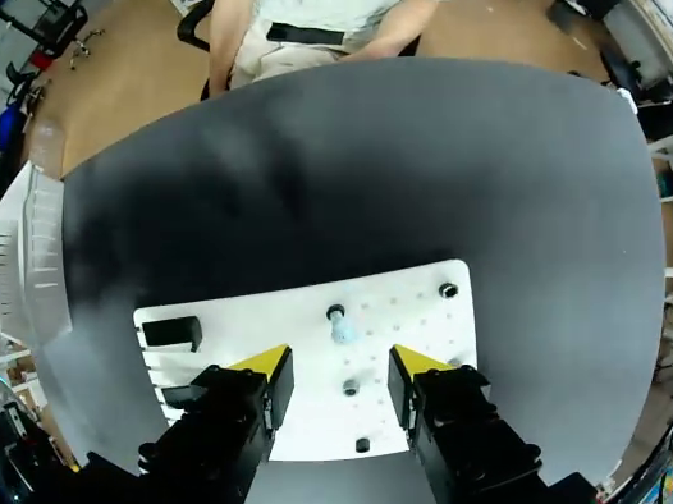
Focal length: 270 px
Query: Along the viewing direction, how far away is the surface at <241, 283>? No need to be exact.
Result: Its depth is about 20 centimetres.
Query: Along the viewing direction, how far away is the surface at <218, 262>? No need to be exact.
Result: Its depth is about 21 centimetres.
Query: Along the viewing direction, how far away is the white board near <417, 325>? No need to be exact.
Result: Its depth is about 18 centimetres.
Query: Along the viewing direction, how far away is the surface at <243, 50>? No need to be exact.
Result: Its depth is about 44 centimetres.
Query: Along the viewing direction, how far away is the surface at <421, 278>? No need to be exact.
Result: Its depth is about 18 centimetres.
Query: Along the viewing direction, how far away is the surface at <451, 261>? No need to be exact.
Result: Its depth is about 18 centimetres.
